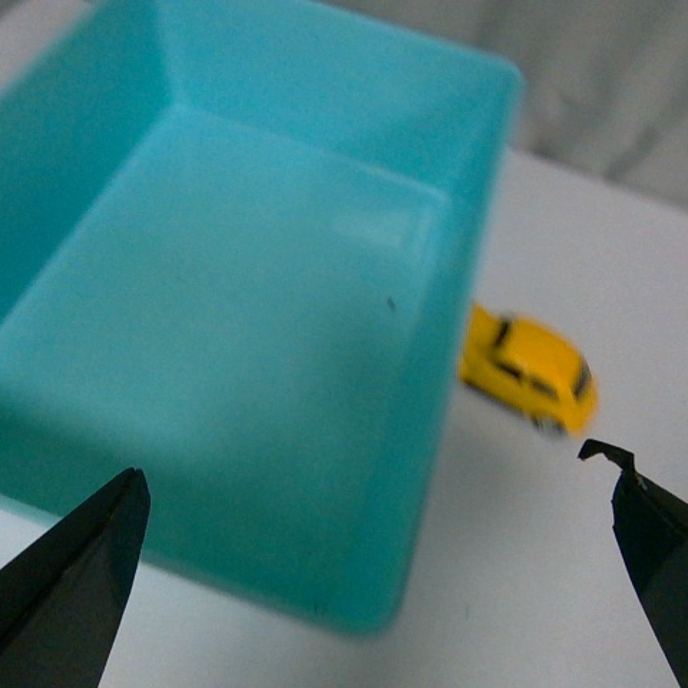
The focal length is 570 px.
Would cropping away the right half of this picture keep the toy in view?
No

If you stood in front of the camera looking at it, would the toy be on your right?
No

